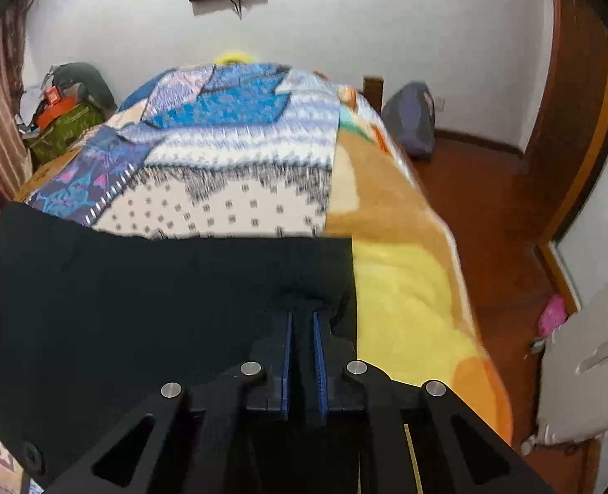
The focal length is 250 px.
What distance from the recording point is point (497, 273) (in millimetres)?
795

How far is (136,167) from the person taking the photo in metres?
0.254

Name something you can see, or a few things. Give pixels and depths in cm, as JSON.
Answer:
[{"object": "bedspread", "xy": [240, 157], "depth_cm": 25.9}]

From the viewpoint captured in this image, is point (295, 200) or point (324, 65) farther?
point (324, 65)

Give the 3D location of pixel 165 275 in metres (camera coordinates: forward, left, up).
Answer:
(0.149, 0.091, -0.018)

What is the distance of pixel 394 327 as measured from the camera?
137 mm

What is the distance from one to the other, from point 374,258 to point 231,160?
0.597 ft

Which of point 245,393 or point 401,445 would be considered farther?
point 245,393

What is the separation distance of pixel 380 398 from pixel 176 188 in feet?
0.819

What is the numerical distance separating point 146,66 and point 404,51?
5.059ft

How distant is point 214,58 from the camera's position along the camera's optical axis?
1.107 meters

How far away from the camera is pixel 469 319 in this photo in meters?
0.172

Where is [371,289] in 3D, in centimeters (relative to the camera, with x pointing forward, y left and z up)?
(15.6, -4.3, -2.7)

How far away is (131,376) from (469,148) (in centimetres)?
194.1

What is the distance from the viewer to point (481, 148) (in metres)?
1.421

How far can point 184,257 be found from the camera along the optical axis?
6.28 inches

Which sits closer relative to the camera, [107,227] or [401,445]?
[401,445]

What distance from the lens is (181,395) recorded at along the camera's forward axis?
59 mm
